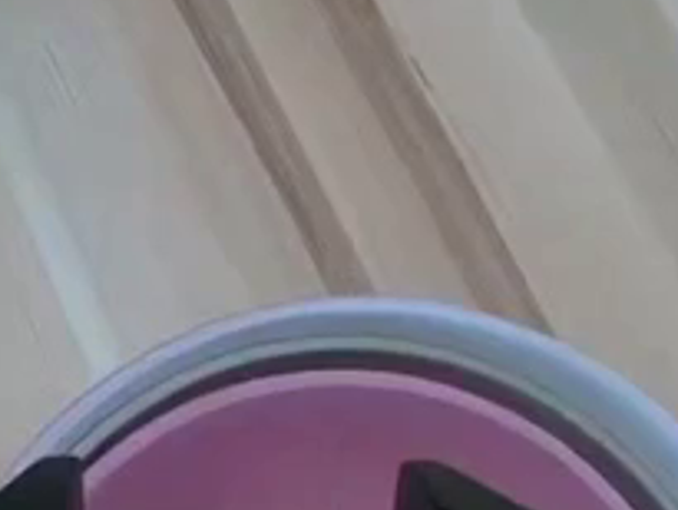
Question: distance from camera to the pale bowl near [643, 452]? (in inches)
Answer: 9.4

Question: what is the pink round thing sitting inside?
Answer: a pale bluish-grey bowl

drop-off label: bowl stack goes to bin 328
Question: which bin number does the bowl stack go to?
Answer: bin 328

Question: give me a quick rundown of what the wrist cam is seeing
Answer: A pale wood surface with a couple of darker brown streaks fills the top of the view. At the bottom are round, bowl-like items, a pink one nested inside a pale bluish-grey one, cut off by the frame. Two dark gripper tips poke in over them.

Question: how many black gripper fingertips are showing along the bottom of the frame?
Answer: two

